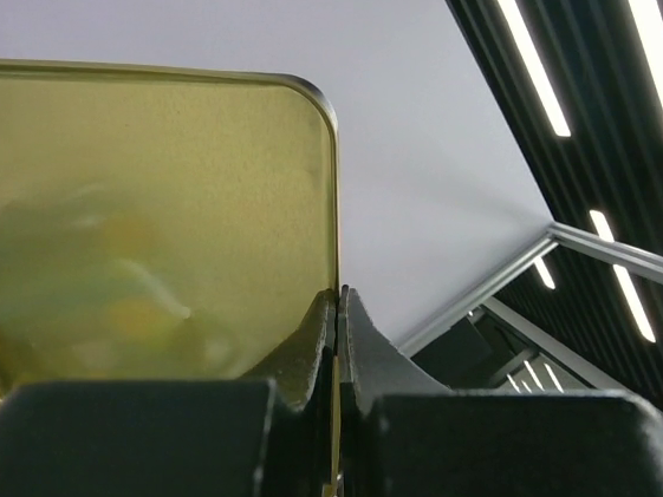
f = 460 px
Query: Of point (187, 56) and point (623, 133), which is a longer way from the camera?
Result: That's point (623, 133).
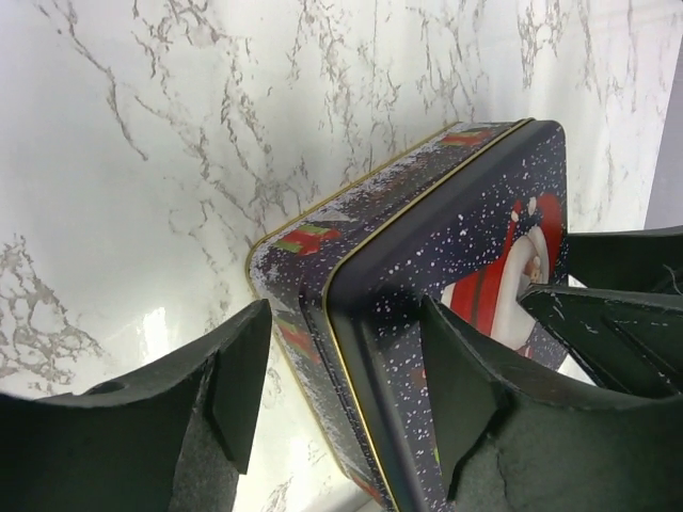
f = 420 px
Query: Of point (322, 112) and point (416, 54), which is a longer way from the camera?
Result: That's point (416, 54).
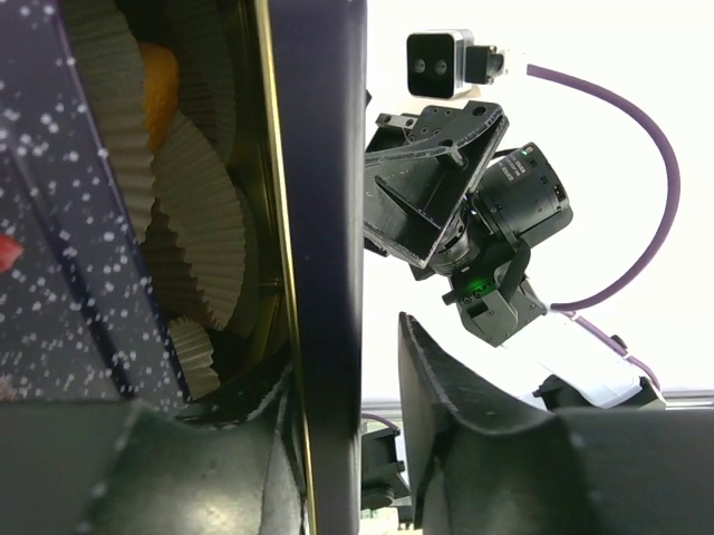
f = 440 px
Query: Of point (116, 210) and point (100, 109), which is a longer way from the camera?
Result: That's point (100, 109).
